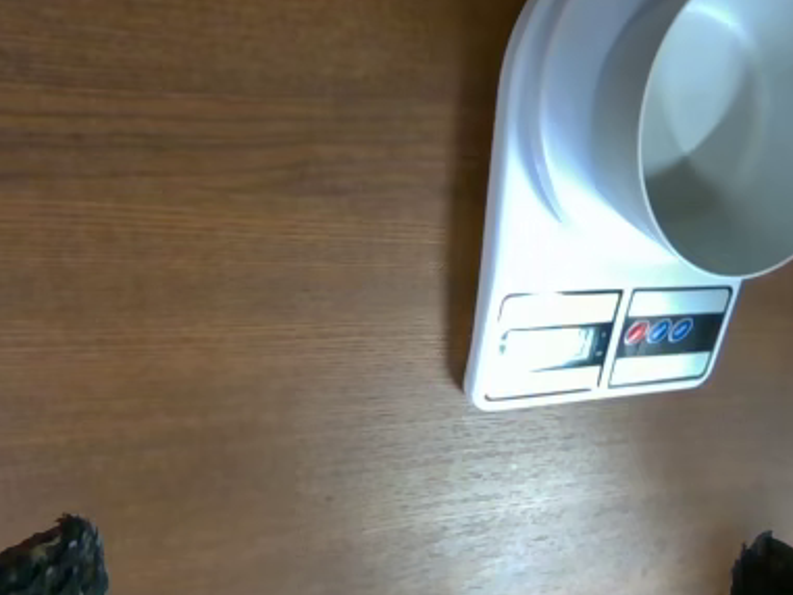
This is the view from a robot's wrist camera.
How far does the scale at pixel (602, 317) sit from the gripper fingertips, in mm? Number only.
254

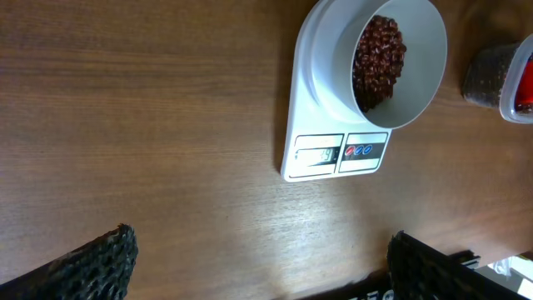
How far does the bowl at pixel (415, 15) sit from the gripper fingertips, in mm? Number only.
273

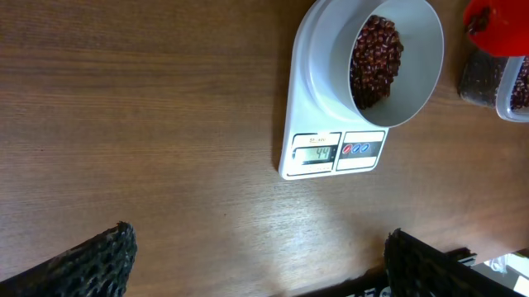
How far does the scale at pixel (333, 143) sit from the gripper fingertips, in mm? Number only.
254

